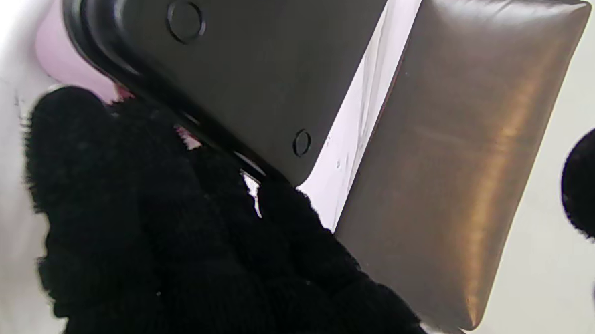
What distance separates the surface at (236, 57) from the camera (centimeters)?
From the viewpoint of this photo, the surface at (236, 57) is 10.3 cm away.
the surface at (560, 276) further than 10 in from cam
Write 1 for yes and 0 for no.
1
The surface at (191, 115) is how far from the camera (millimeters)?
In camera coordinates, the surface at (191, 115) has a depth of 99 mm.
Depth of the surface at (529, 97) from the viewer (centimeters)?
Relative to the camera, the surface at (529, 97) sits at a depth of 38.3 cm.
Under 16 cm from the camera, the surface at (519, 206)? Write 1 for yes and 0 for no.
0
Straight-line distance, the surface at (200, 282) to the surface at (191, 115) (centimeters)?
The real-world distance between the surface at (200, 282) and the surface at (191, 115) is approximately 4.9 cm.
